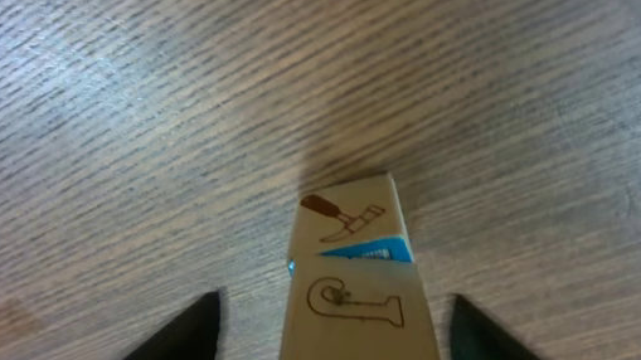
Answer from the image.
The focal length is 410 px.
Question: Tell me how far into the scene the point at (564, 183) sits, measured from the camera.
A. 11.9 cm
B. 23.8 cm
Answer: A

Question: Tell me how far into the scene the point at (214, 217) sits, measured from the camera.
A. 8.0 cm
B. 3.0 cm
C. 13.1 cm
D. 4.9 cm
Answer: C

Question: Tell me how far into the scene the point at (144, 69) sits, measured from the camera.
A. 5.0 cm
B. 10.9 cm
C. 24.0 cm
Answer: B

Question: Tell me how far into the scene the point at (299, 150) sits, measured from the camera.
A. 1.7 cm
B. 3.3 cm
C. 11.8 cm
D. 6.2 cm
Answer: C

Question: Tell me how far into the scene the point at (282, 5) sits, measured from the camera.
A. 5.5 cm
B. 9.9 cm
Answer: B

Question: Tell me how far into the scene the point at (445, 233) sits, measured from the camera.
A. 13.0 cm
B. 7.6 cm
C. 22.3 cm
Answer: A

